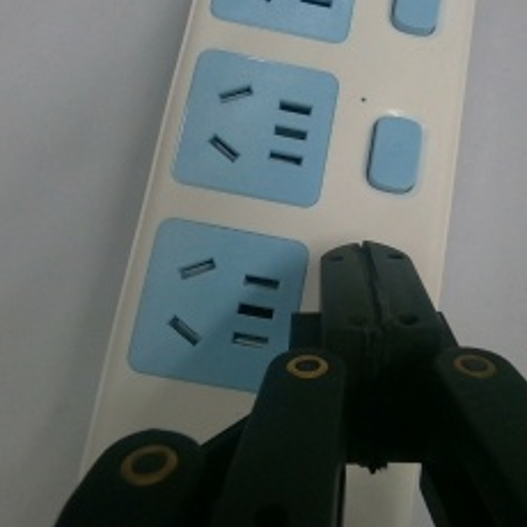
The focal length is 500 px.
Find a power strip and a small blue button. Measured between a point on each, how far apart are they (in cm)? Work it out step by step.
Power strip: pixel (308, 152), depth ≈ 11.7 cm
Small blue button: pixel (395, 147), depth ≈ 11.8 cm
Difference across the image ≈ 2.1 cm
Depth difference = 11.8 − 11.7 = 0.1 cm
Total distance = √(difference across the image² + depth difference²) = √(2.1² + 0.1²) = 2.1 cm
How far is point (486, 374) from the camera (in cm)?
7.0
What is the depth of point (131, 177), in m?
0.142
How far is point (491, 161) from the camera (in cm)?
15.3
